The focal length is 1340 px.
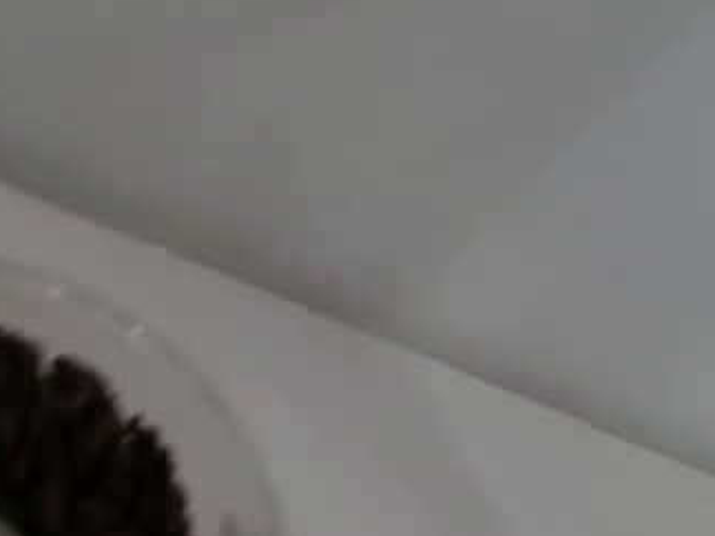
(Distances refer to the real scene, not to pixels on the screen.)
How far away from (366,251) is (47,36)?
7.08 inches

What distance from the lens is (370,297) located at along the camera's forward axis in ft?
1.95

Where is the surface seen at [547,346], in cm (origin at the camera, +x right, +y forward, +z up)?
(9.6, 67.4, -3.9)

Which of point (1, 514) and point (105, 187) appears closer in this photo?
point (1, 514)

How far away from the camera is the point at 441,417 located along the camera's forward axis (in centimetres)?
58.1

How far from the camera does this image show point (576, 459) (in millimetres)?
670

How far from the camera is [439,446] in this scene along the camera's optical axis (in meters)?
0.56

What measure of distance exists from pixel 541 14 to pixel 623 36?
0.04 meters

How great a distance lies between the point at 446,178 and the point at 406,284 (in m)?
0.06

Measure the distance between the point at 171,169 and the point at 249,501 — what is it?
23.3 centimetres

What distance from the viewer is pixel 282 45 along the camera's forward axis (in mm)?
474

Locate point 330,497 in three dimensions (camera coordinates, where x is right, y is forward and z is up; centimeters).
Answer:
(-0.9, 46.2, -7.9)

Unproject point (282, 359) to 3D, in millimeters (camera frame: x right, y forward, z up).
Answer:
(-29, 510, -35)

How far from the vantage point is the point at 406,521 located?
19.24 inches

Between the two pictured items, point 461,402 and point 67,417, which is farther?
point 461,402

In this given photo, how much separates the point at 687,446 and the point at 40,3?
51.7 centimetres

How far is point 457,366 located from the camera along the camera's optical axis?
2.152 feet

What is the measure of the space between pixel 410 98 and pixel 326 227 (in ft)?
0.22

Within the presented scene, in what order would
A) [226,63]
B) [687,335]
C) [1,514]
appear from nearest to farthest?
[1,514] → [226,63] → [687,335]

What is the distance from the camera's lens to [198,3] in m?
0.45

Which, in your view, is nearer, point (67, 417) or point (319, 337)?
point (67, 417)

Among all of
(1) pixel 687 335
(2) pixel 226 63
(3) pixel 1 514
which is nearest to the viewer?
(3) pixel 1 514

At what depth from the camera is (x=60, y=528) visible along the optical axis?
0.26m
